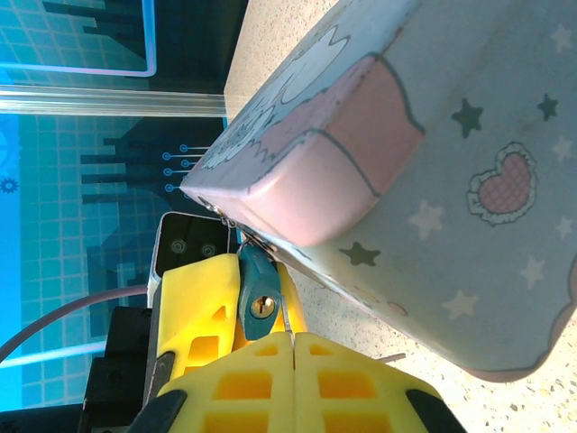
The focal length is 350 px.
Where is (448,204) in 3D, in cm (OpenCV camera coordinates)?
(2.9, -0.3, 6.4)

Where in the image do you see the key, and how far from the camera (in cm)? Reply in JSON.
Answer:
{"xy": [286, 321], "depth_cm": 12.2}

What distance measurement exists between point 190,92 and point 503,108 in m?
0.826

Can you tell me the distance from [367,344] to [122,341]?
7.64 inches

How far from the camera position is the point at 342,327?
0.329m

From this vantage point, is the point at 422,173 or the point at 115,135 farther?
the point at 115,135

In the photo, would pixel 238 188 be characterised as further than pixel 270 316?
No

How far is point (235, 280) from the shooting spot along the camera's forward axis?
0.119 meters

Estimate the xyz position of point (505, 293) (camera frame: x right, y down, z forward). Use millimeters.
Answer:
(44, 15, 72)

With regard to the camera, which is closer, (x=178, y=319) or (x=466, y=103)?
(x=466, y=103)

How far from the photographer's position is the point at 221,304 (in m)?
0.118

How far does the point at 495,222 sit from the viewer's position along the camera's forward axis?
6.8cm

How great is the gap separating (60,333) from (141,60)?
536 millimetres

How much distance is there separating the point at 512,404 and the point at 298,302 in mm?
122

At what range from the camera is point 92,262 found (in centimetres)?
69.2

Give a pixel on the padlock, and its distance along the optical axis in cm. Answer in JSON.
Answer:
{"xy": [260, 299], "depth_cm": 11.6}

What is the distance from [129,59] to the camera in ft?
2.184

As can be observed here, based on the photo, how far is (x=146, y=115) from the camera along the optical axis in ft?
2.572

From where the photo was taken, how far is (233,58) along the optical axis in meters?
0.674

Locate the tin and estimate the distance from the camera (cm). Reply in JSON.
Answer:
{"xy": [433, 154], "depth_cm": 6.1}
